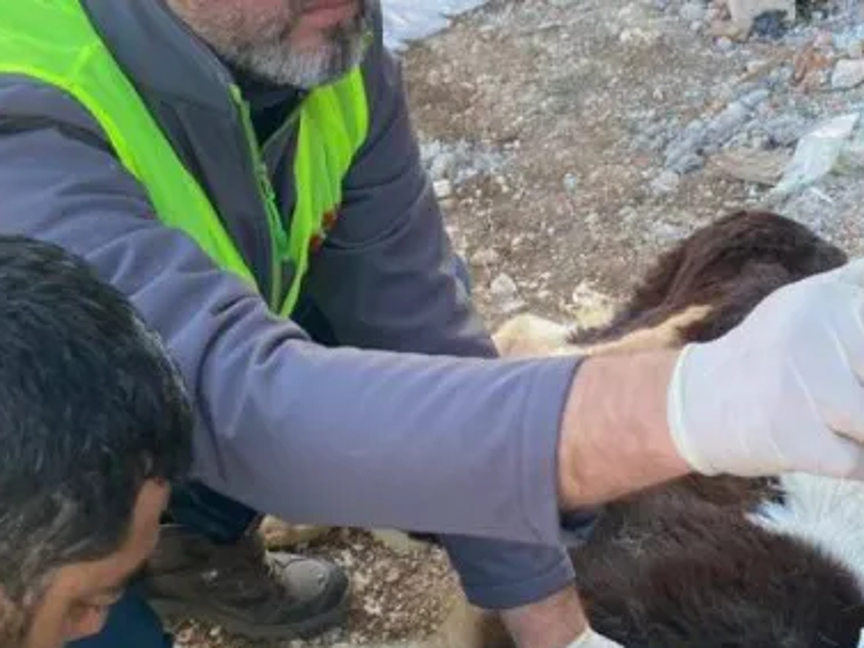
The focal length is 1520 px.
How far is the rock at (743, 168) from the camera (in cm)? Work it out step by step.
Edges: (708, 164), (785, 168)
Physical span ≈ 20.1 cm
Apparent span = sqrt((785 - 708)^2 + (168 - 164)^2) = 77 px
Distance = focal length * physical span / apparent span = 1520 * 20.1 / 77 = 396.8 cm
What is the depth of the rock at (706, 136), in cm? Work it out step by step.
Edges: (666, 169), (742, 101)
Physical span ≈ 27.4 cm
Apparent span = sqrt((742 - 666)^2 + (169 - 101)^2) = 102 px
Distance = focal length * physical span / apparent span = 1520 * 27.4 / 102 = 408.3 cm
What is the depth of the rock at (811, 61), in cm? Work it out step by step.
Edges: (811, 40), (810, 90)
Physical span ≈ 13.9 cm
Apparent span = sqrt((811 - 810)^2 + (90 - 40)^2) = 50 px
Distance = focal length * physical span / apparent span = 1520 * 13.9 / 50 = 422.6 cm
